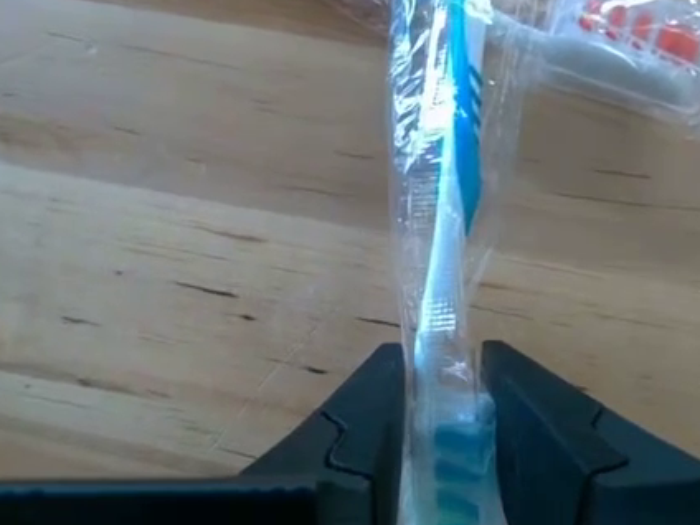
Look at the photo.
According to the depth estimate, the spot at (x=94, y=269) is 0.13 meters from the camera.
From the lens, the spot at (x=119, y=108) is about 0.13 meters away.
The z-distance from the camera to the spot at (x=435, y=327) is 0.10 meters.
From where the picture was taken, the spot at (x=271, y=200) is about 0.12 meters away.
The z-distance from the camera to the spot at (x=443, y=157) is 0.10 meters.
